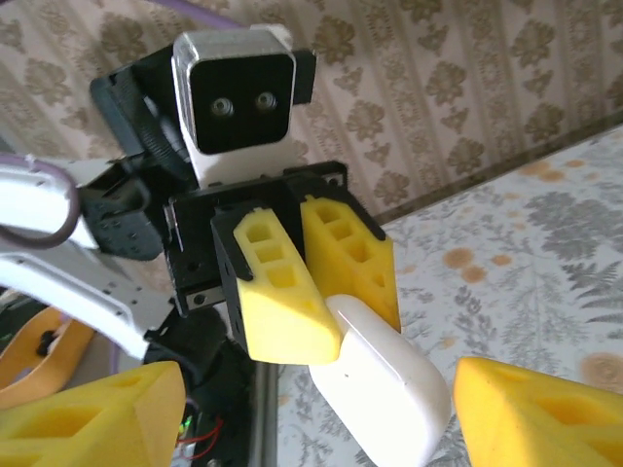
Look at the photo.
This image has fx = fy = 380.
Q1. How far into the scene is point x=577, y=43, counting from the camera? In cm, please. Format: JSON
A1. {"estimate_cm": 59.8}

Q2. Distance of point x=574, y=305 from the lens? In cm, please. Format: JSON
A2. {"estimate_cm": 38.5}

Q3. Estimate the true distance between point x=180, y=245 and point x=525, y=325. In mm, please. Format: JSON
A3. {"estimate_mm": 368}

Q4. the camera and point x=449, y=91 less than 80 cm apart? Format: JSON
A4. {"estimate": true}

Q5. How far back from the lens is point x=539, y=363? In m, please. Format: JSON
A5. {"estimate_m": 0.355}

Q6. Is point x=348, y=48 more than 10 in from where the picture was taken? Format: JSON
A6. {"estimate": true}

